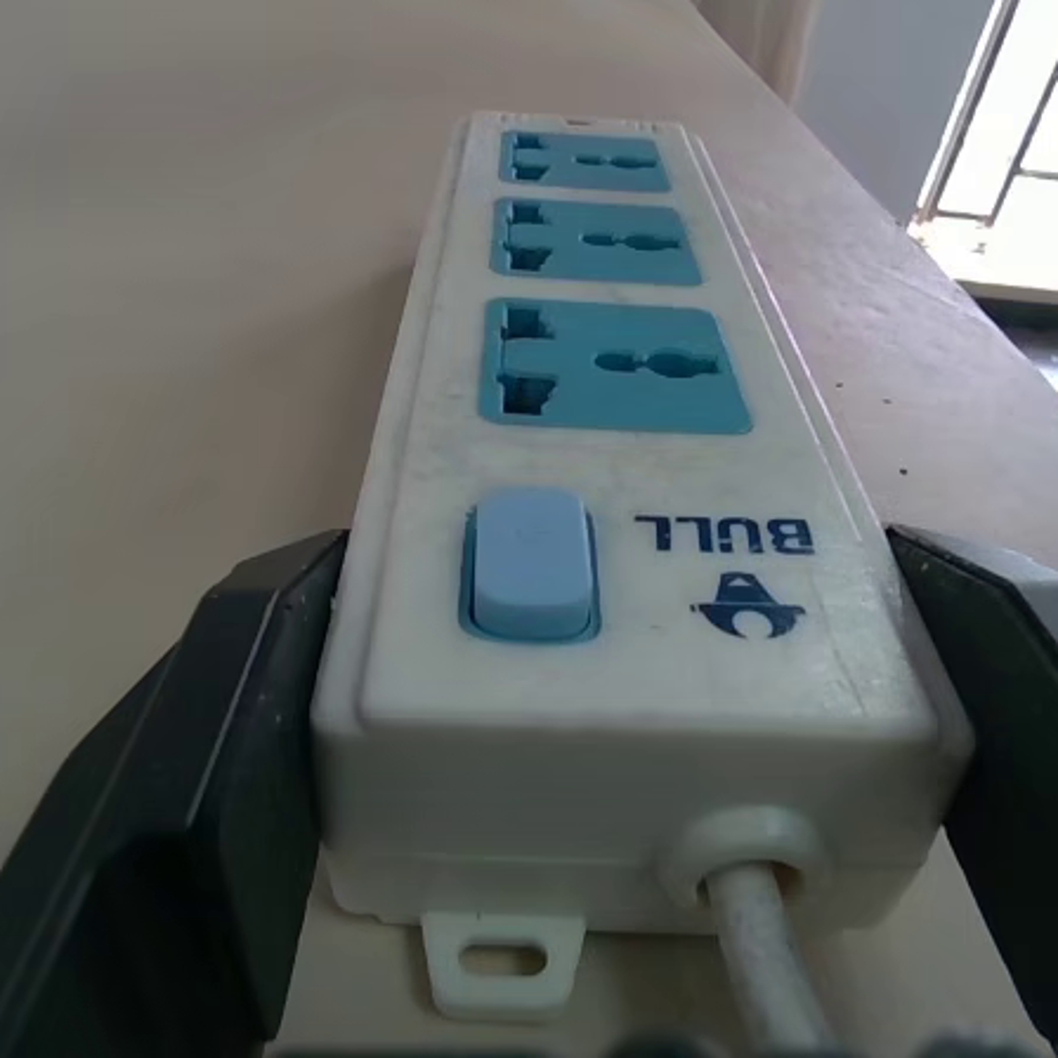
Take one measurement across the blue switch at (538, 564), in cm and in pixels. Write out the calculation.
True size ≈ 1.2 cm
Opposite edges: (466, 564), (593, 564)
Size in the image = 593 - 466 = 127 px
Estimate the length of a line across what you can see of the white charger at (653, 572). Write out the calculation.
True size ≈ 5.5 cm
Opposite edges: (344, 560), (901, 582)
Size in the image = √((901 - 344)² + (582 - 560)²) = 557 px
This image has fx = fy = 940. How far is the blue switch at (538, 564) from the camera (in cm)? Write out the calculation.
Depth = focal length × true size / size in the image = 940 × 1.2 / 127 = 8.9 cm
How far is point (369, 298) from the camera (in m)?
0.206
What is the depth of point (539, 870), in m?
0.088
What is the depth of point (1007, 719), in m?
0.076
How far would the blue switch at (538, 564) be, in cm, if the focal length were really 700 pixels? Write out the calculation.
Depth = focal length × true size / size in the image = 700 × 1.2 / 127 = 6.6 cm
